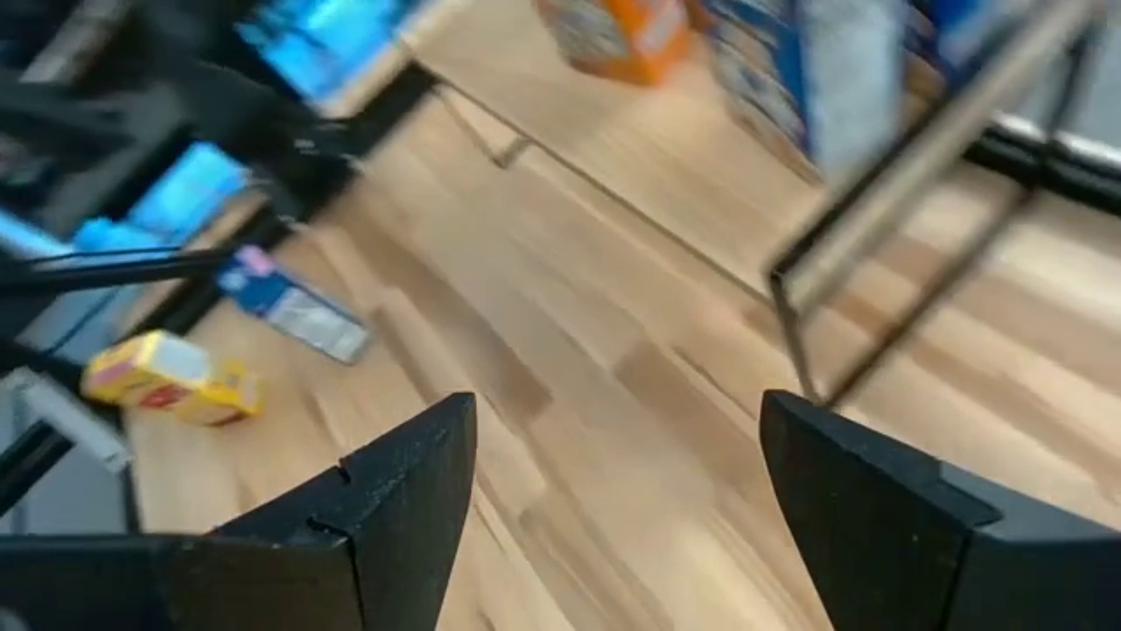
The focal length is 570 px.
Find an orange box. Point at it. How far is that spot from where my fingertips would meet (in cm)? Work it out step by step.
Where the fingertips would meet: pixel (626, 412), depth: about 10.9 cm
Orange box: pixel (620, 37), depth: about 30.9 cm
Forward = object depth - fingertip depth = 30.9 - 10.9 = 20.0 cm
Right of the fingertips: about 1.7 cm
Down from the fingertips: about -17.0 cm
Distance = sqrt(forward^2 + right^2 + down^2) = sqrt(20.0^2 + 1.7^2 + (-17.0)^2) = 26.3 cm
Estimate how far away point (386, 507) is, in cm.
6.7
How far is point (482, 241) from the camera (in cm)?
55.7
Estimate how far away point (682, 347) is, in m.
0.42
